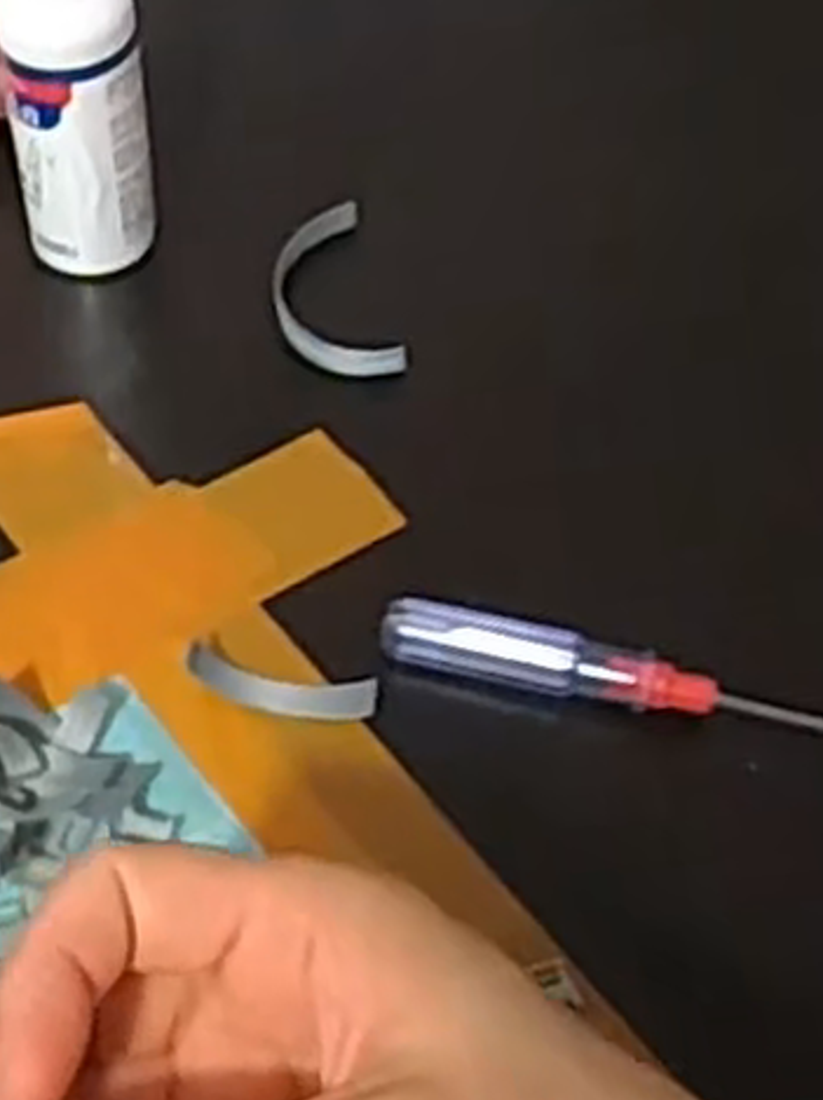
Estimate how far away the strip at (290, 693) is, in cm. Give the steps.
Edge pixels: (187, 666), (377, 708)
Real span ≈ 4.9 cm
Span in the image = √((377 − 187)² + (708 − 666)²) = 195 px
Focal length ≈ 1760 px
Distance = focal length × real span / span in the image = 1760 × 4.9 / 195 = 44.2 cm
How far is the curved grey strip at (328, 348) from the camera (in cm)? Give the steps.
Edge pixels: (324, 209), (380, 379)
Real span ≈ 5.4 cm
Span in the image = √((380 − 324)² + (379 − 209)²) = 179 px
Distance = focal length × real span / span in the image = 1760 × 5.4 / 179 = 53.1 cm
